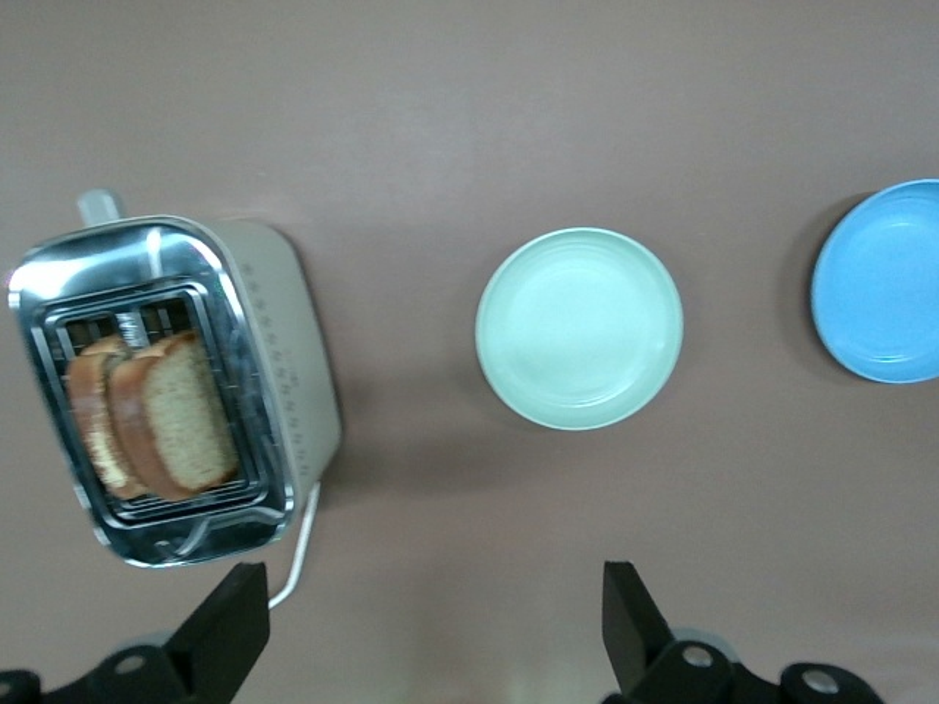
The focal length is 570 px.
[request] What's the straight distance from the pale green plate located at 578,319 over to the toaster located at 141,279?
[reply] Around 38 cm.
[request] The pale green plate located at 578,319: how wide?
[reply] Around 20 cm.
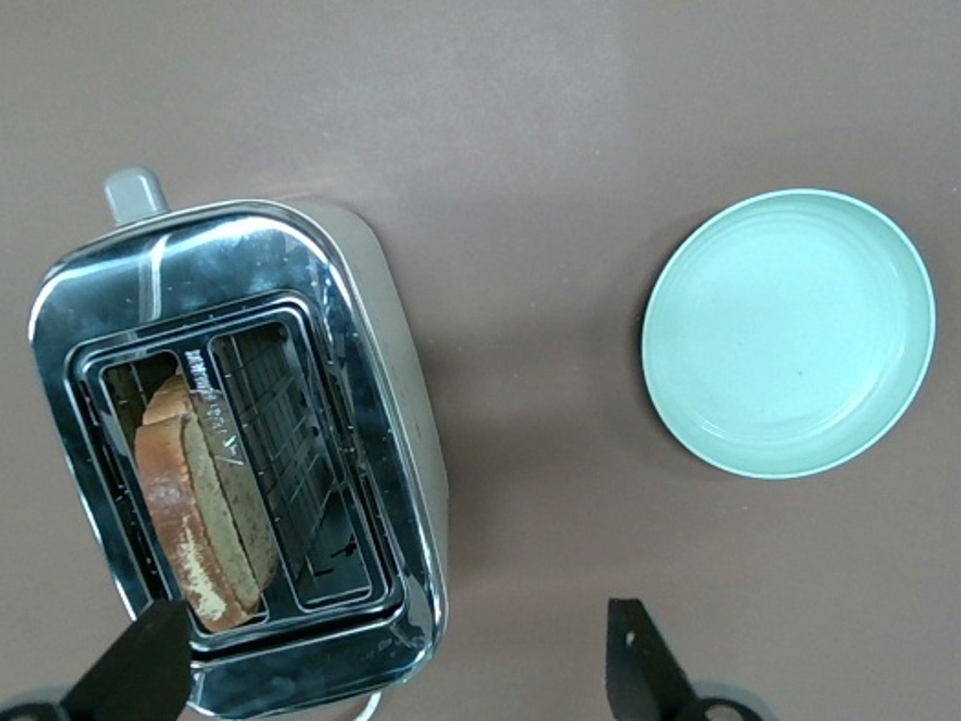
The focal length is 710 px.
[request] What's the straight distance from the pale green plate located at 791,321 over to the chrome two-slot toaster located at 262,302?
[reply] Around 37 cm.
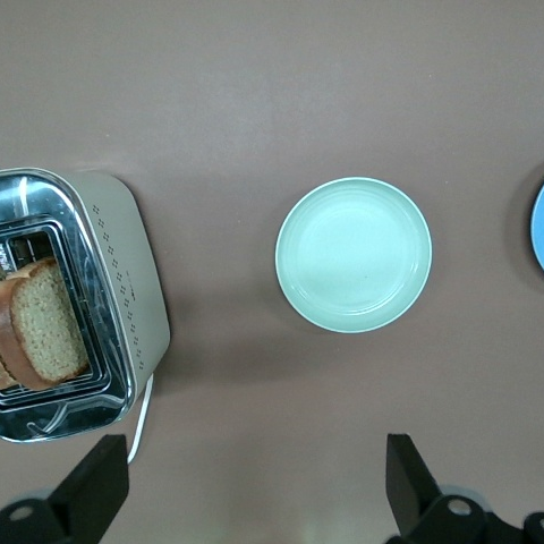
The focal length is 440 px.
[request] What's the straight distance from the toaster located at 13,218 over to the slice located at 35,329?
[reply] Around 10 cm.
